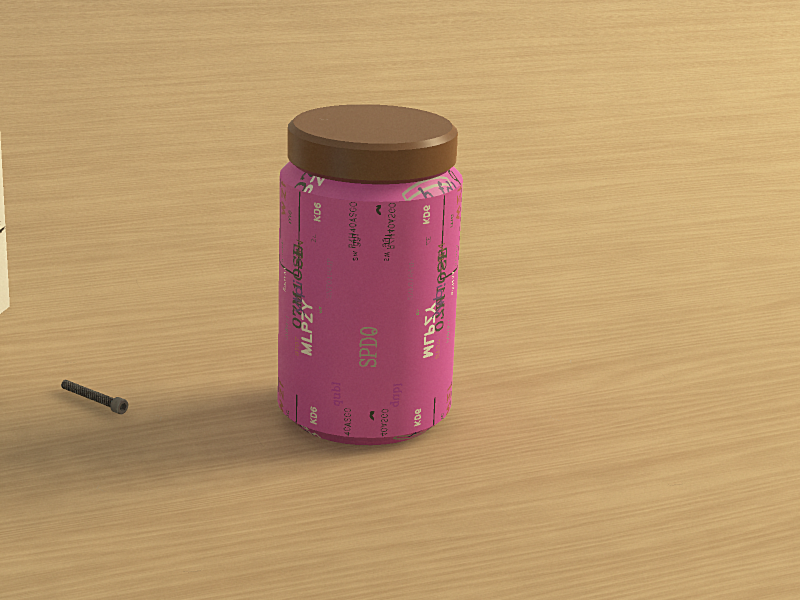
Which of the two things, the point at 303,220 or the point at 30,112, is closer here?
the point at 303,220

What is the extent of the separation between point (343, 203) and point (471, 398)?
0.400 feet

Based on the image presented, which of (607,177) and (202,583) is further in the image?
(607,177)

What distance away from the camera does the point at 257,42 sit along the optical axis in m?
1.312

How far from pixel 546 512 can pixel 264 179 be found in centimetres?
42.6

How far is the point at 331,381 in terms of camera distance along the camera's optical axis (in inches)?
22.96

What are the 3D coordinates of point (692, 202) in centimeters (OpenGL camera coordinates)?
(17.1, 5.7, -91.7)

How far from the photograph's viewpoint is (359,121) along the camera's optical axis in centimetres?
58.3

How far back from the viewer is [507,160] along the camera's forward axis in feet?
3.245

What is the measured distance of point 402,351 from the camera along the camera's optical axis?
1.902ft

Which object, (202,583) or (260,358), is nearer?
(202,583)

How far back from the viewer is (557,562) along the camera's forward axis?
1.701 ft

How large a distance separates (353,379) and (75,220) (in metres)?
0.314

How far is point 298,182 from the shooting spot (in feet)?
1.868

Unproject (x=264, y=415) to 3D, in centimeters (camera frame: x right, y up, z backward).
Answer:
(-5.3, -4.6, -61.8)

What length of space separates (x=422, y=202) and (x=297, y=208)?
0.151 feet

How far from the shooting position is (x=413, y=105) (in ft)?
3.673

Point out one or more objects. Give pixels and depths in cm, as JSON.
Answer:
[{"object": "jar", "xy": [368, 272], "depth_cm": 56.6}]
